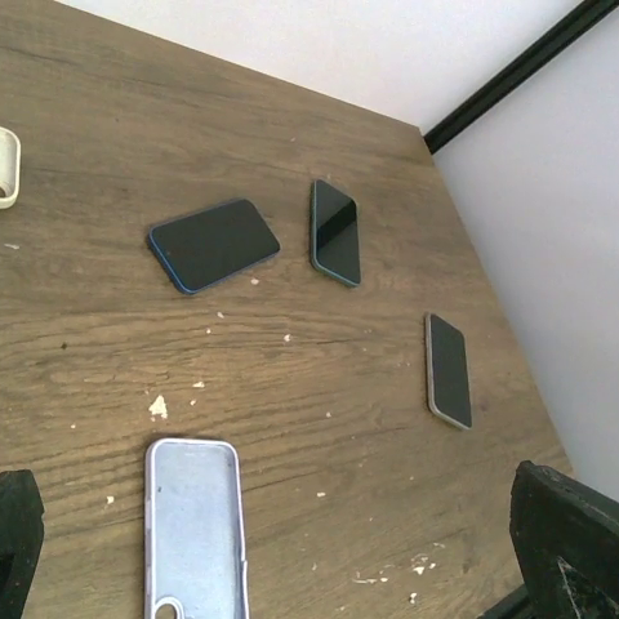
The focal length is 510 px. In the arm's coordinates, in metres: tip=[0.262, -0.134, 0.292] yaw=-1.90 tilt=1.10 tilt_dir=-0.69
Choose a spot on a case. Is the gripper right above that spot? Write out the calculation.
Case: pixel (196, 557)
Spot straight below the gripper: (6, 583)
Error right in the picture ≈ 0.121 m
Error up in the picture ≈ 0.020 m
Picture right, in the arm's axes = (cos(yaw), sin(yaw)) = (cos(-1.90), sin(-1.90)) = (-0.323, -0.946)
Picture up, in the arm's axes = (-sin(yaw), cos(yaw)) = (0.946, -0.323)
Move = error right × picture right + error up × picture up = 0.121 × (-0.323, -0.946) + 0.020 × (0.946, -0.323) = (-0.020, -0.121) m
Target = tip + move = (0.262, -0.134) + (-0.020, -0.121) = (0.242, -0.255) m
Length of the move = √((-0.020)² + (-0.121)²) = 0.123 m
Lined up (within 0.02 m)? 0.123 ≥ 0.02, so no
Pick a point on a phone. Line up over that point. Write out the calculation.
Phone: pixel (203, 248)
Spot straight below the gripper: (6, 583)
Error right in the picture ≈ 0.103 m
Error up in the picture ≈ 0.289 m
Picture right, in the arm's axes = (cos(yaw), sin(yaw)) = (cos(-1.90), sin(-1.90)) = (-0.323, -0.946)
Picture up, in the arm's axes = (-sin(yaw), cos(yaw)) = (0.946, -0.323)
Move = error right × picture right + error up × picture up = 0.103 × (-0.323, -0.946) + 0.289 × (0.946, -0.323) = (0.240, -0.191) m
Target = tip + move = (0.262, -0.134) + (0.240, -0.191) = (0.502, -0.325) m
Length of the move = √(0.240² + (-0.191)²) = 0.307 m
Lined up before moving (within 0.02 m)? 0.307 ≥ 0.02, so no
